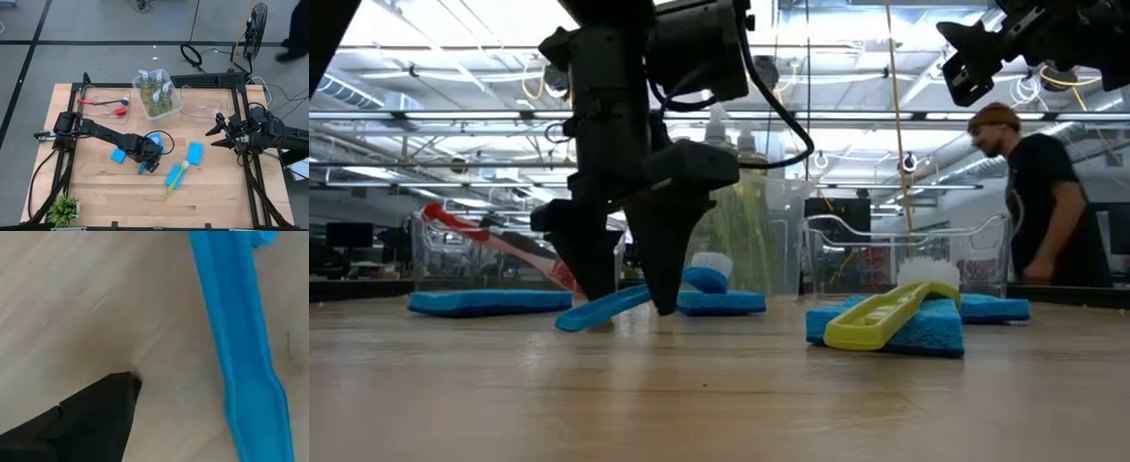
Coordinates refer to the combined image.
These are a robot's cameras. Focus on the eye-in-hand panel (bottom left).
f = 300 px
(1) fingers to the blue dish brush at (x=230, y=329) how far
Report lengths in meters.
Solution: That's about 0.023 meters.
